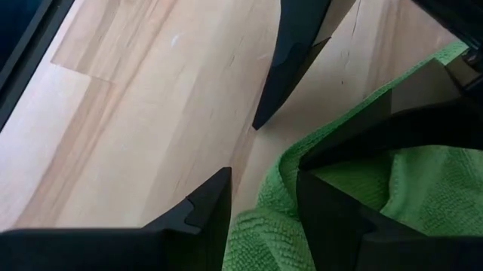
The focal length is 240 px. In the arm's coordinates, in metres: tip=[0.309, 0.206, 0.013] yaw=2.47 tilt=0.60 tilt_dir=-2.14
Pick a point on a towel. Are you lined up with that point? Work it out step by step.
Towel: pixel (264, 219)
Going straight down, the gripper lands at: (264, 179)
Offset right in the image ≈ -0.001 m
Offset up in the image ≈ -0.018 m
Image right, in the arm's axes = (cos(yaw), sin(yaw)) = (cos(2.47), sin(2.47)) = (-0.783, 0.622)
Image up, in the arm's axes = (-sin(yaw), cos(yaw)) = (-0.622, -0.783)
Move = offset right × image right + offset up × image up = -0.001 × (-0.783, 0.622) + (-0.018) × (-0.622, -0.783) = (0.012, 0.013) m
Goal = tip + move = (0.309, 0.206) + (0.012, 0.013) = (0.321, 0.219) m
Distance to move = √(0.012² + 0.013²) = 0.018 m
Lined up (within 0.02 m)? 0.018 < 0.02, so yes
